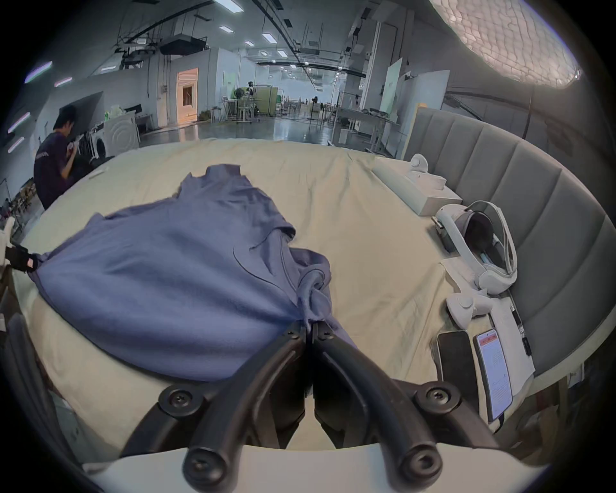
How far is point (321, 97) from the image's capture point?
5.07 m

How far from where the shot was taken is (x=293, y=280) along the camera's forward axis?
22.7 cm

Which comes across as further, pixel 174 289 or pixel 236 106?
pixel 236 106

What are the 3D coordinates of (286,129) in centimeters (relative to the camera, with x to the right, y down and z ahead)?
(-53.0, -295.3, 398.2)

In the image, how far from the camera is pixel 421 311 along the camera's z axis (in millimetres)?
219

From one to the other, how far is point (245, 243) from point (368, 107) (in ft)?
19.92

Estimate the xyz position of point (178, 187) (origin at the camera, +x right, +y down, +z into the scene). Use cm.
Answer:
(-33.7, -15.6, 38.6)

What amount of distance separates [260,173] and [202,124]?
6297 millimetres

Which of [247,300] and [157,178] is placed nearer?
[247,300]

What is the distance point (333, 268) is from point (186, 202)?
12.60 inches

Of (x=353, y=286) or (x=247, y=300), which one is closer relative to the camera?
(x=247, y=300)

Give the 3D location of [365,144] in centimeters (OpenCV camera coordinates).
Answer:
(135.9, -239.5, 373.8)

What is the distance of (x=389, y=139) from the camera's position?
10.915ft

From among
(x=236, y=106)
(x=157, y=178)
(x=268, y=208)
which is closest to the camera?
(x=268, y=208)

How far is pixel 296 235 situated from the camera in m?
0.31

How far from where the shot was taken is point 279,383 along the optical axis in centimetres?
6.0

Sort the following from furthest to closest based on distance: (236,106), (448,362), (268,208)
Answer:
(236,106) → (268,208) → (448,362)

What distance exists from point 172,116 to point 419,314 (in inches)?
339.12

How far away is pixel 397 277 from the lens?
0.27 m

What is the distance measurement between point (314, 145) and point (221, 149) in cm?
44.8

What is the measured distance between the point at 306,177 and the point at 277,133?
3.94 m

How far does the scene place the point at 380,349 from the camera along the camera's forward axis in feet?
0.60

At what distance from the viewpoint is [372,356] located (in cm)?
17.5
